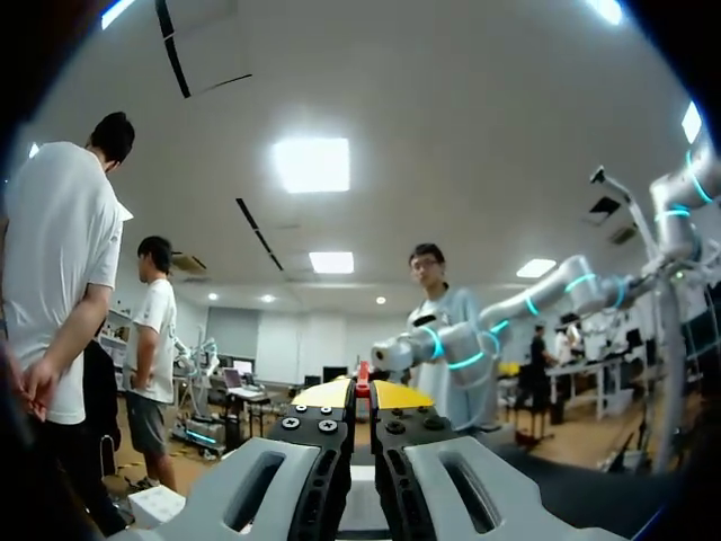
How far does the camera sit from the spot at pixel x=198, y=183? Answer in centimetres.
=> 181.2 cm
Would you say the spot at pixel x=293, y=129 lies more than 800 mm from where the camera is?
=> yep
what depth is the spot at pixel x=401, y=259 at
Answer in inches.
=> 136.6 in
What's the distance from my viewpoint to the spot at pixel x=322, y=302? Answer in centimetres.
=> 471.1 cm
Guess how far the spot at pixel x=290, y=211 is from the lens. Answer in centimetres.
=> 240.6 cm
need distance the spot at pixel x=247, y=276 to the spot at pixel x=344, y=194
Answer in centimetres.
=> 255.8 cm
